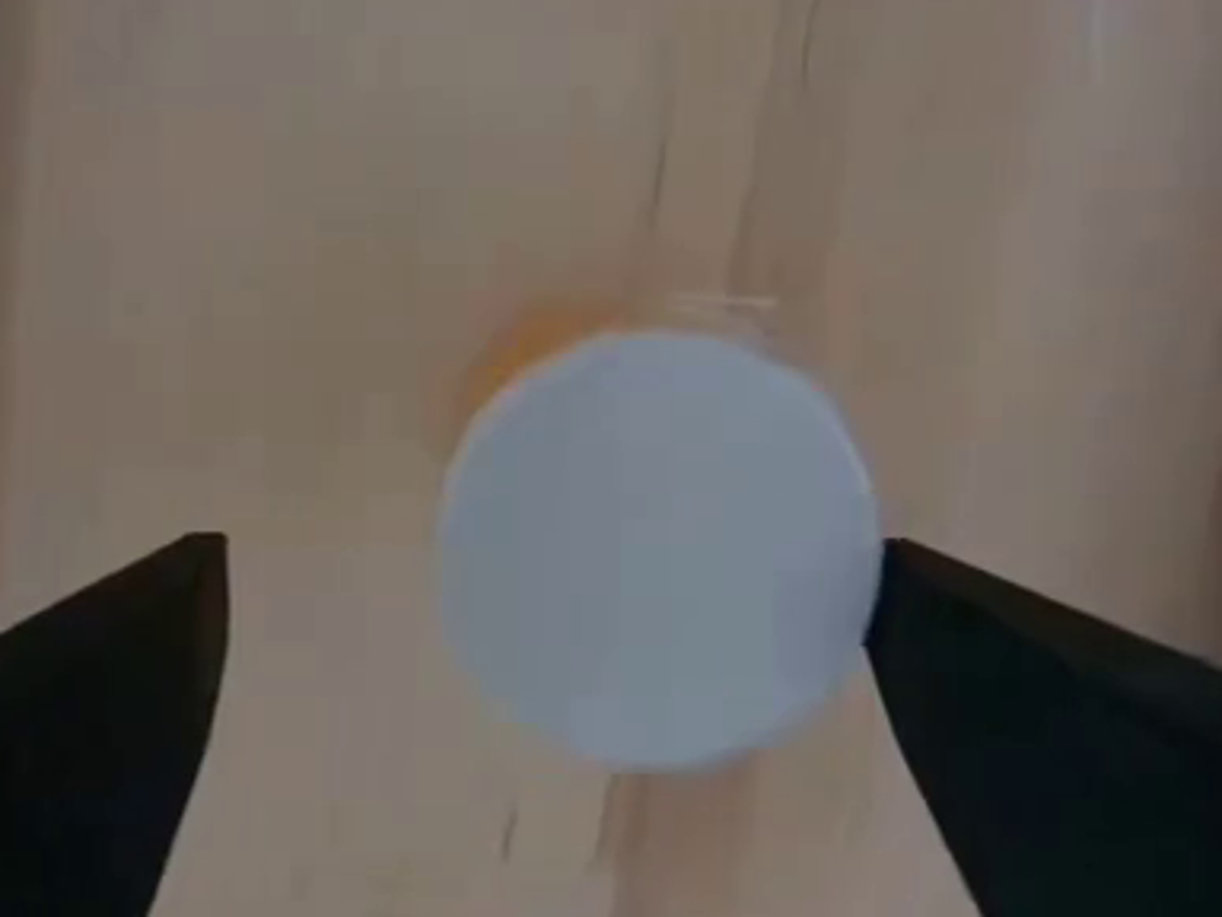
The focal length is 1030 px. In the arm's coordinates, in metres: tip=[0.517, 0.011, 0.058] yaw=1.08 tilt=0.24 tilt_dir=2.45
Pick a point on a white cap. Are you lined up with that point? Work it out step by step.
White cap: at (657, 539)
Where the gripper would land: (569, 593)
Offset right in the picture ≈ 0.007 m
Offset up in the picture ≈ 0.007 m
Picture right, in the arm's axes = (cos(yaw), sin(yaw)) = (cos(1.08), sin(1.08)) = (0.471, 0.882)
Picture up, in the arm's axes = (-sin(yaw), cos(yaw)) = (-0.882, 0.471)
Move = offset right × picture right + offset up × picture up = 0.007 × (0.471, 0.882) + 0.007 × (-0.882, 0.471) = (-0.003, 0.009) m
Target = tip + move = (0.517, 0.011) + (-0.003, 0.009) = (0.514, 0.020) m
Distance to move = √((-0.003)² + 0.009²) = 0.009 m
Lined up (within 0.02 m)? 0.009 < 0.02, so yes
